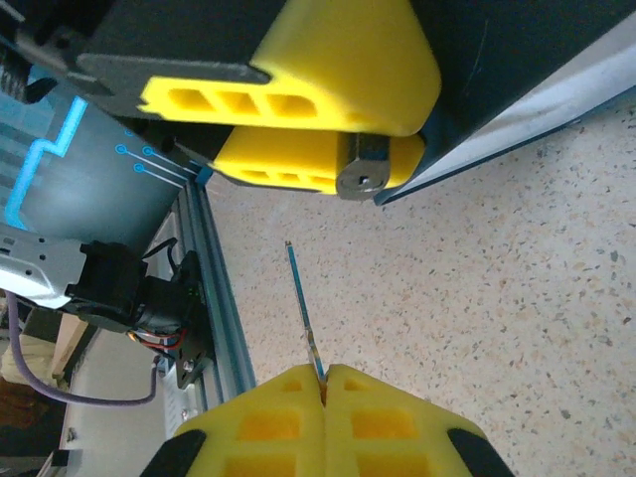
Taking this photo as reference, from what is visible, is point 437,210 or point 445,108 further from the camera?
point 437,210

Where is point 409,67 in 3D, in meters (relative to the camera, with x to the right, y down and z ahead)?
(0.019, -0.037, 0.082)

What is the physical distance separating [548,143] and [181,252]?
0.539m

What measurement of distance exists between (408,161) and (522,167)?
147 mm

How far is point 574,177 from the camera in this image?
0.201 metres

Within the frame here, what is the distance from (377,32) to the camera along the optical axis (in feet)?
0.251

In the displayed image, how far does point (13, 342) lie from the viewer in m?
0.366

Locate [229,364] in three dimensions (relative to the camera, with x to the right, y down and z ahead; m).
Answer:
(-0.093, 0.125, 0.398)

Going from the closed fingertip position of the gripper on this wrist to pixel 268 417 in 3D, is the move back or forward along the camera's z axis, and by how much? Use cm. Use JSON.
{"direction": "back", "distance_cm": 2.2}

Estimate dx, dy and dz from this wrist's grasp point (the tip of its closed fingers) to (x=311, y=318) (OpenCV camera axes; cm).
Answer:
(-0.8, 2.9, 23.1)

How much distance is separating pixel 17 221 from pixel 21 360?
0.435 metres

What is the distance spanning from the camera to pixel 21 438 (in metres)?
2.617

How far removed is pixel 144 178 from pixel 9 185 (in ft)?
0.683

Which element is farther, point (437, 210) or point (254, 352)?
point (254, 352)

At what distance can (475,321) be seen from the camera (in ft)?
0.708

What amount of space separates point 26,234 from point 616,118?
47.1 cm

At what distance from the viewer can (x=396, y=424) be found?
7.1cm

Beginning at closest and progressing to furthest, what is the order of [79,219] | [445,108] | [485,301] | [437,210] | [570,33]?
1. [570,33]
2. [445,108]
3. [485,301]
4. [437,210]
5. [79,219]

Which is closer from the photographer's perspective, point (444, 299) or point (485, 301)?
point (485, 301)

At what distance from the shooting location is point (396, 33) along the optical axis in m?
0.078

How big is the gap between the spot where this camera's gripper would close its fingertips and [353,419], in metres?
0.025

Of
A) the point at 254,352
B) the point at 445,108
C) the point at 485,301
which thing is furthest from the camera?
the point at 254,352

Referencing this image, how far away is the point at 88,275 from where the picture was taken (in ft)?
1.318

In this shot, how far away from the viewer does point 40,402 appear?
2776 millimetres

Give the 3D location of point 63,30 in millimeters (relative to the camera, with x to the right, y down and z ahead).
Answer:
(-58, -48, 87)

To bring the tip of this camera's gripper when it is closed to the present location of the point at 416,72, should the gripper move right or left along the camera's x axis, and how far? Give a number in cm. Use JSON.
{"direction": "right", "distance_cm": 2.0}

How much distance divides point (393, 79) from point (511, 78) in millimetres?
25
